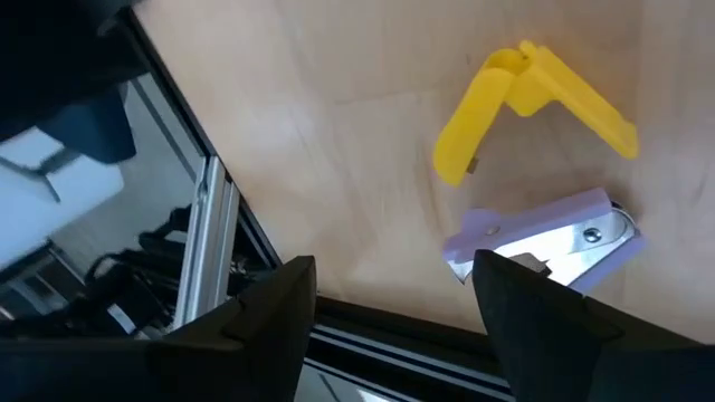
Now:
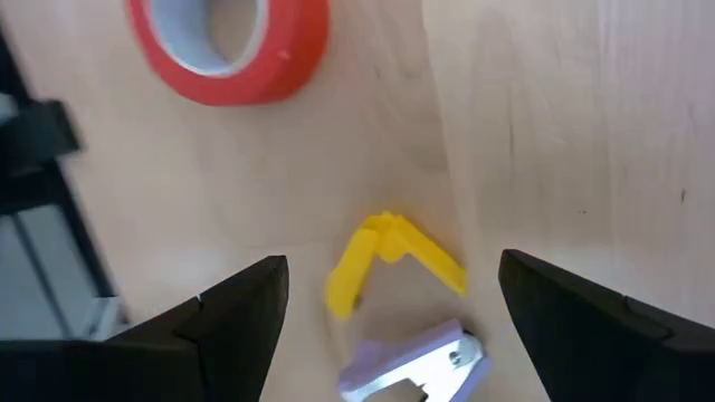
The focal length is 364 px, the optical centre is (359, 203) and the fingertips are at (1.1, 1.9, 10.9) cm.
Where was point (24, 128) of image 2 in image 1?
out of view
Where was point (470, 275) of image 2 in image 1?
[638, 133]
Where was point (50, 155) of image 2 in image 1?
[126, 5]
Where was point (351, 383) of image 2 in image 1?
[458, 253]
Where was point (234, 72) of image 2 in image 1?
out of view
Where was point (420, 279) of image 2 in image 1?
[560, 138]
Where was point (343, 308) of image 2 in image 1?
[453, 172]
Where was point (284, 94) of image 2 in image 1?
out of view
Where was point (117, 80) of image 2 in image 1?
out of view
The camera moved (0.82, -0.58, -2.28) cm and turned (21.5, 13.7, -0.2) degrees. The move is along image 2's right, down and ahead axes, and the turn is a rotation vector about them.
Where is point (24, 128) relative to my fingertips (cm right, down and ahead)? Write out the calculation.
In image 1: out of view, so can't triangulate
Depth by eye ≈ 16.9 cm
Right of the camera ≈ -15.8 cm
Down from the camera ≈ -3.5 cm
From the fingertips = (right, down, depth) − fingertips = (-15.8, -3.5, 16.9) − (1.1, 1.9, 10.9) = (-16.9, -5.4, 6.0) cm
Between the fingers? no
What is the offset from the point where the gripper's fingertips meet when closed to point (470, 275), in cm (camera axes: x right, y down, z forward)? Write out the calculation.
In image 1: (638, 133)
Lens distortion: small
Without the rotation = (638, 133) rotated by (-21.5, -13.7, 0.2) degrees = (519, 273)
Parallax in x = 519 − 470 = 49 px
Pixels from centre = 519 − 359 = 160 px
Depth = (focal length × move right − pixels from centre × move ahead) ÷ parallax = (364 × 0.82 − 160 × (-2.28)) ÷ 49 = (298.48 − (-364.8)) ÷ 49 = 663.28 ÷ 49 = 13.5 cm
Right of the camera = (x − centre x) × depth ÷ focal length = (470 − 359) × 13.5 ÷ 364 = 4.1 cm
Down from the camera = (y − centre y) × depth ÷ focal length = (275 − 203) × 13.5 ÷ 364 = 2.7 cm
From the fingertips = (right, down, depth) − fingertips = (4.1, 2.7, 13.5) − (1.1, 1.9, 10.9) = (3.0, 0.8, 2.6) cm
Between the fingers? no
